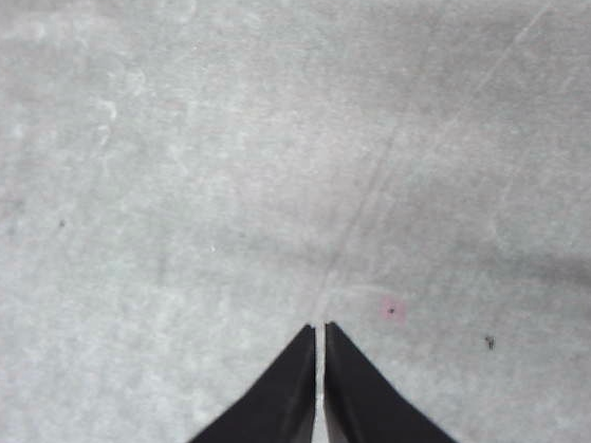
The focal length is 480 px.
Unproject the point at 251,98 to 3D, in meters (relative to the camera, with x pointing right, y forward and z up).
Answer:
(-0.020, 0.216, 0.055)

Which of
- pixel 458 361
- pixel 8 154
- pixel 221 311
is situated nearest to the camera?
pixel 458 361

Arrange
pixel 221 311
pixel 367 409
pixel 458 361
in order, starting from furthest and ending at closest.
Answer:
pixel 221 311 > pixel 458 361 > pixel 367 409

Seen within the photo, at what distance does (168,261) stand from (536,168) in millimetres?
157

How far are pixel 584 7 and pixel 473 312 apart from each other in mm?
127

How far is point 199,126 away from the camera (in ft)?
0.724

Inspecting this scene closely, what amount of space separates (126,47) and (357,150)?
12.7 cm

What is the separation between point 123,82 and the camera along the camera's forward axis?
235 millimetres

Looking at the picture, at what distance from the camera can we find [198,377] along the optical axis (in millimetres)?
203

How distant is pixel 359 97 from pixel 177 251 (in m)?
0.104

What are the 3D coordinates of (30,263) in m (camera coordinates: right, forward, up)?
(-0.125, 0.233, -0.020)

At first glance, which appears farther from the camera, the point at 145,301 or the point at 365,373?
the point at 145,301

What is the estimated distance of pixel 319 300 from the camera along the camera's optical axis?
0.194 m

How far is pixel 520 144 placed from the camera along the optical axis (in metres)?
0.183

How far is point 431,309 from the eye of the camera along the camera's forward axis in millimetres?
182

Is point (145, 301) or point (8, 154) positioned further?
point (8, 154)

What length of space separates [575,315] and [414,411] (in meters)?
0.120

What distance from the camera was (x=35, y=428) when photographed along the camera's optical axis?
0.720 ft

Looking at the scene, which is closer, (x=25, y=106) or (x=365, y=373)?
(x=365, y=373)

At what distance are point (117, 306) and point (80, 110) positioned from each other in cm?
9.7

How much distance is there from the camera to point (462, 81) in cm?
19.2

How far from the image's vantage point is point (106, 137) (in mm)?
233

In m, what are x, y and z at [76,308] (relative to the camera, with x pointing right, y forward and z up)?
(-0.099, 0.223, -0.039)
